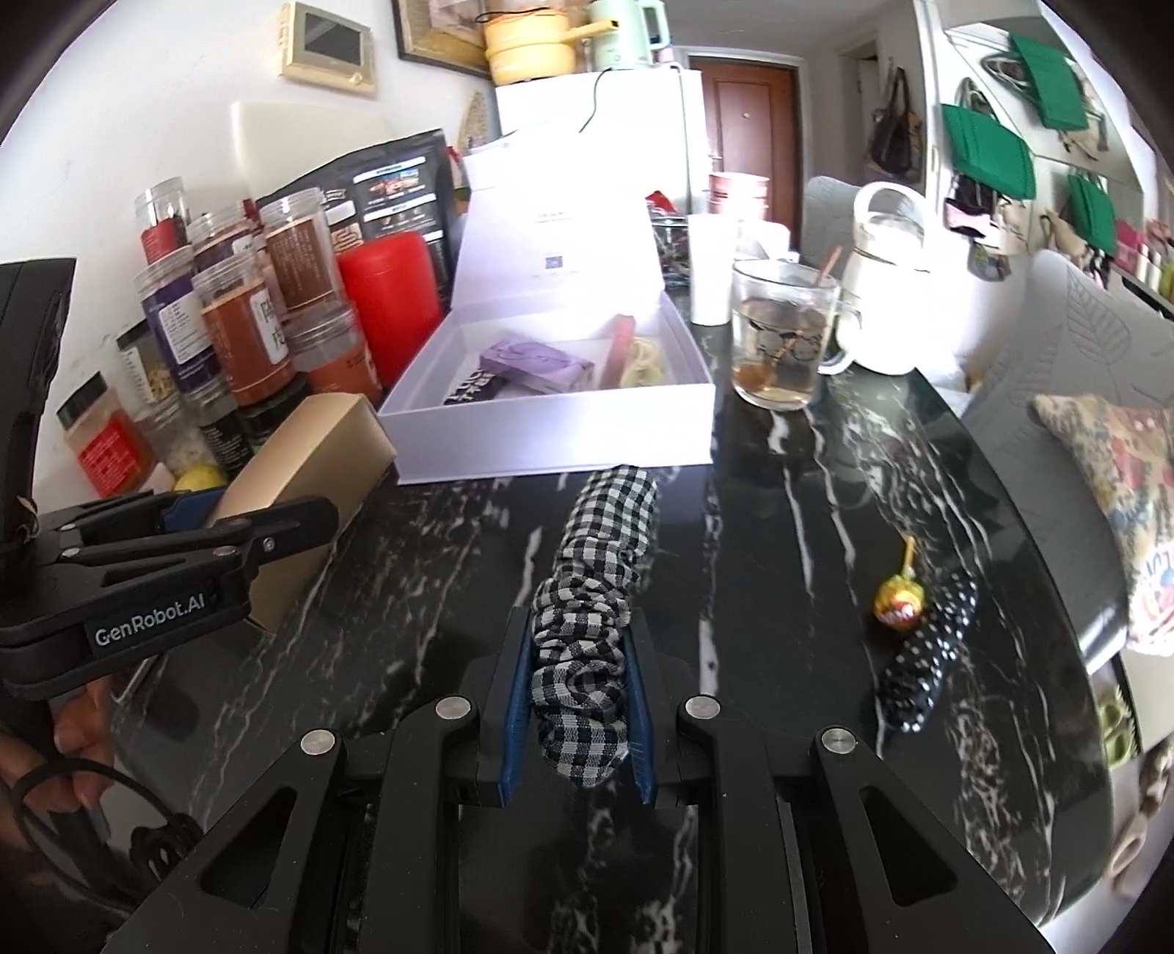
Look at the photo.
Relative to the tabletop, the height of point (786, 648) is 0 cm.
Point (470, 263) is 10 cm above the tabletop.
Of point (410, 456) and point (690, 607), point (690, 607) is lower.
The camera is 19 cm above the tabletop.
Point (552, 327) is 2 cm above the tabletop.
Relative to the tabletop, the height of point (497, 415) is 5 cm.
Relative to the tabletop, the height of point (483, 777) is 12 cm.
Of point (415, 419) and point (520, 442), point (520, 442) is lower.
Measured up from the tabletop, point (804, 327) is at 8 cm.
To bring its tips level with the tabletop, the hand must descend 8 cm.
